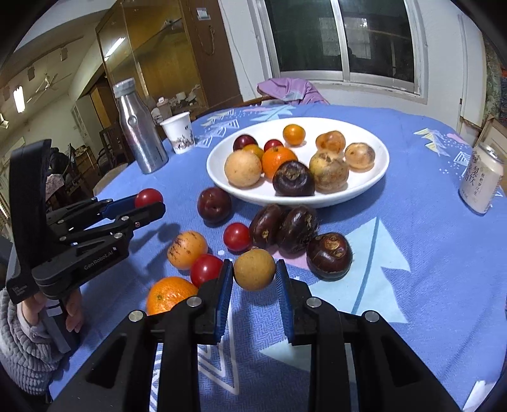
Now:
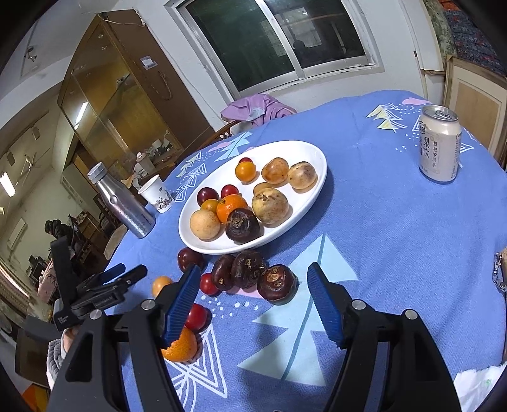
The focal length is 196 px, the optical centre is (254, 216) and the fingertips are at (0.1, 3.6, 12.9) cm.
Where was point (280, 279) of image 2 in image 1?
[340, 248]
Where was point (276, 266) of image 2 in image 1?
[334, 234]
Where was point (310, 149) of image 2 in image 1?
[370, 135]
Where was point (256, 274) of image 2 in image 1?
[308, 237]
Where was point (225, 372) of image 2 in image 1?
[240, 358]
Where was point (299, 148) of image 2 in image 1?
[358, 130]
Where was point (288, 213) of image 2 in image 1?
[344, 185]
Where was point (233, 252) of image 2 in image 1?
[287, 204]
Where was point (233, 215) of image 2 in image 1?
[288, 165]
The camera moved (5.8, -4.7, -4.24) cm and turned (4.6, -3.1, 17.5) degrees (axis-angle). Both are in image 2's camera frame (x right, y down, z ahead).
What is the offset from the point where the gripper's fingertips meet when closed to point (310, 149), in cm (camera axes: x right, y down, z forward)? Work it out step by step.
Same point in image 1: (370, 135)
Lens distortion: too large to triangulate
Estimated depth ≈ 29.7 cm
Right of the camera ≈ 9.1 cm
Down from the camera ≈ -10.8 cm
Offset = (right, down, depth) - fingertips = (9.1, -10.8, 29.7) - (0.1, 3.6, 12.9) = (9.0, -14.4, 16.8) cm
Between the fingers? no
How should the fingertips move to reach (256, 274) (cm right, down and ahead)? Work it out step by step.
Same point in image 1: (308, 237)
Lens distortion: small
Corrected for the turn = (308, 237) rotated by (-4.6, 3.1, -17.5) degrees = (326, 234)
Shift in x = 326 - 256 = 70 px
Pixels from centre = 326 - 254 = 72 px
Depth = (focal length · move right - pixels from centre · move ahead) / shift = (196 · 5.8 - 72 · (-4.24)) / 70 = (1136.8 - (-305.28)) / 70 = 1442.08 / 70 = 20.6 cm
Right of the camera ≈ 0.1 cm
Down from the camera ≈ 6.4 cm
Offset = (right, down, depth) - fingertips = (0.1, 6.4, 20.6) - (0.1, 3.6, 12.9) = (0.0, 2.8, 7.7) cm
Between the fingers? no
